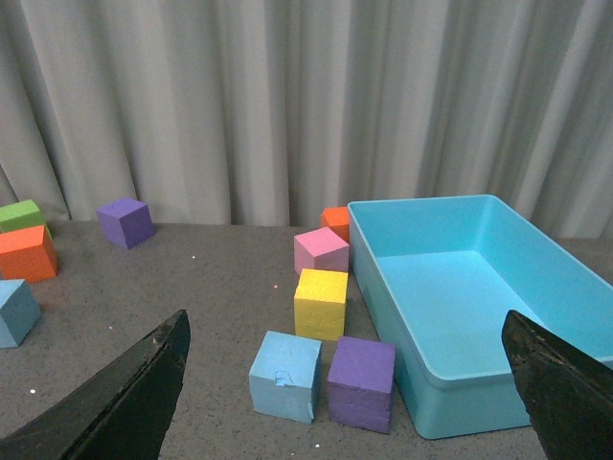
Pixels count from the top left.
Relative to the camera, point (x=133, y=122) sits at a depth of 64.9 cm.
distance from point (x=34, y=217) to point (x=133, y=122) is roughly 22.7 cm
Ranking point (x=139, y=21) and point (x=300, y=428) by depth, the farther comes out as point (x=139, y=21).
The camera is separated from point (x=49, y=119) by 64.1 cm.
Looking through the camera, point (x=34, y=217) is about 62.6 cm away.
